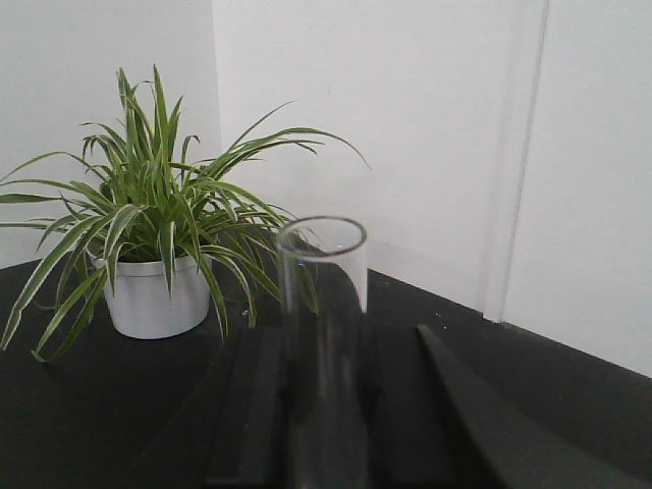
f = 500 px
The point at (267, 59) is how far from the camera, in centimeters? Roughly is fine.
It's about 102 cm away.
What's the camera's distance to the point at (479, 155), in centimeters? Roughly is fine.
76 cm from the camera.
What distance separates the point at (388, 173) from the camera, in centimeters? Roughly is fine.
88 cm, roughly.
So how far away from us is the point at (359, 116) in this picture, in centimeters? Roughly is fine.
Roughly 89 cm.
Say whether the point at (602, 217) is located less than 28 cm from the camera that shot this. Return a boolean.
false
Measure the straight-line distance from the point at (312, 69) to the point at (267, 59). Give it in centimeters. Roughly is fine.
~13 cm
